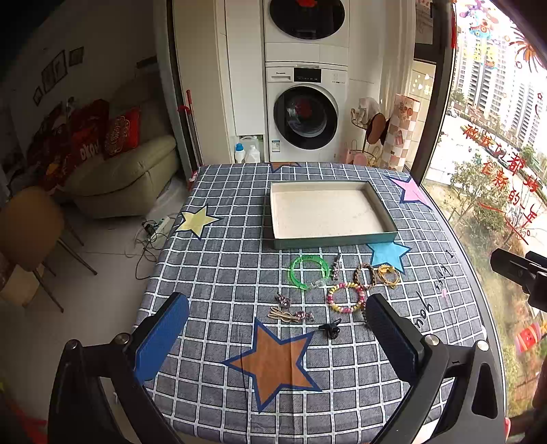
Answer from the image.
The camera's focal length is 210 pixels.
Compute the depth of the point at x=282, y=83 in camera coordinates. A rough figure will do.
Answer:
1222 millimetres
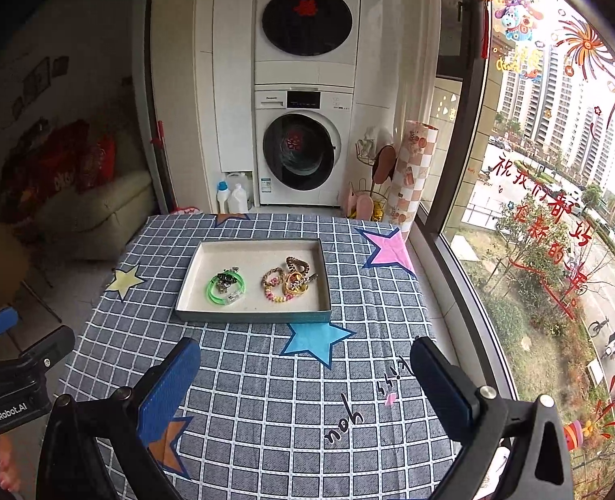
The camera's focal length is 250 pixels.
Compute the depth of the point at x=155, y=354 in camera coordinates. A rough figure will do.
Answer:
364 millimetres
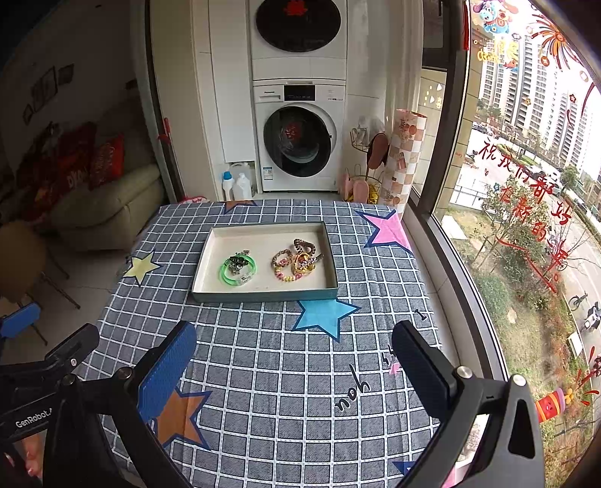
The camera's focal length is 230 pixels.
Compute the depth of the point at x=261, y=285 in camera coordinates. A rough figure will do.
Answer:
472 millimetres
